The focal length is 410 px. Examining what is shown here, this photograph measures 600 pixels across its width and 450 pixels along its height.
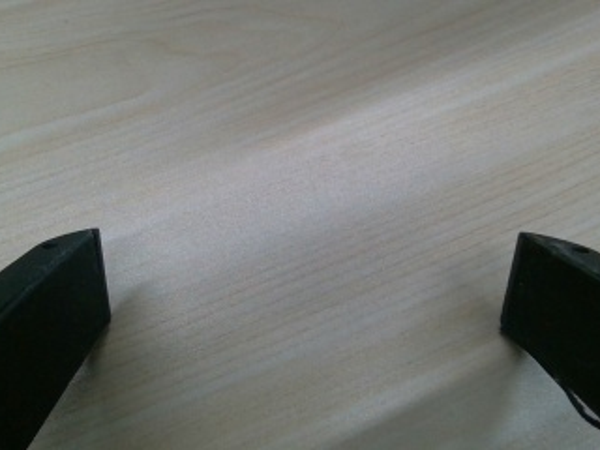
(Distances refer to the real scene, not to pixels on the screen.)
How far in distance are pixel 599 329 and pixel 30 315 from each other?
0.304ft

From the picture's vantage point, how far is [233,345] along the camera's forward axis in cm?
9.5

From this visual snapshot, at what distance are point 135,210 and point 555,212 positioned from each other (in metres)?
0.116

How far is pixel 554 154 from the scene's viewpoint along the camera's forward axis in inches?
4.98

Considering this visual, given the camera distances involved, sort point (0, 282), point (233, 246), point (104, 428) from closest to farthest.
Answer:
1. point (0, 282)
2. point (104, 428)
3. point (233, 246)

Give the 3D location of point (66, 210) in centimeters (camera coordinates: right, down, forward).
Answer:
(-6.4, -0.4, 10.7)

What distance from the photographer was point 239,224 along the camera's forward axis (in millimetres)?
109

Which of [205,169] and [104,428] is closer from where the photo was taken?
[104,428]

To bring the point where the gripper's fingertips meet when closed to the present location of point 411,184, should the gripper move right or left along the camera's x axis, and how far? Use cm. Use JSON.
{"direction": "right", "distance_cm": 3.1}

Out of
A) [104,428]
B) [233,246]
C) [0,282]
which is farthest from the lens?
[233,246]

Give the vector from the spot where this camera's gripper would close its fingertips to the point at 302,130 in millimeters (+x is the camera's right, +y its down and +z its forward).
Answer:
(0, -36, 10)

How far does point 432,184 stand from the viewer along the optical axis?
0.119 m

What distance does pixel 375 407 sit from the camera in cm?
9.2

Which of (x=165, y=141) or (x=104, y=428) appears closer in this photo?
(x=104, y=428)

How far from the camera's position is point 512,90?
0.448 feet

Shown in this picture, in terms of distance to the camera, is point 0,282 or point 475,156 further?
point 475,156

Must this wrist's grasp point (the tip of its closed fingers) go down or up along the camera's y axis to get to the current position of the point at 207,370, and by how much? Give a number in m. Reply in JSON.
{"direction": "down", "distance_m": 0.026}

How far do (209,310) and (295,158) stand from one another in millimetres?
50

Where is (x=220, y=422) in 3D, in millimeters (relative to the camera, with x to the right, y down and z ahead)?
(-18, 43, 88)

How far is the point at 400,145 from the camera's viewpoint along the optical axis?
0.124 metres

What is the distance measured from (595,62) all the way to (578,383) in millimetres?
119

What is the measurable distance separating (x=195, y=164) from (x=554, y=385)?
105 millimetres

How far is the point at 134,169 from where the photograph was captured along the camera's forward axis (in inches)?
4.49

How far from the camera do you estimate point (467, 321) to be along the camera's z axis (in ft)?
0.338

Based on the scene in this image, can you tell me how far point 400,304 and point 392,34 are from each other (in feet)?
0.318

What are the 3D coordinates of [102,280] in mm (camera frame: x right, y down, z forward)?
(-41, 11, 81)

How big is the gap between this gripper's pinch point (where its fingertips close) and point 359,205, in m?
0.020
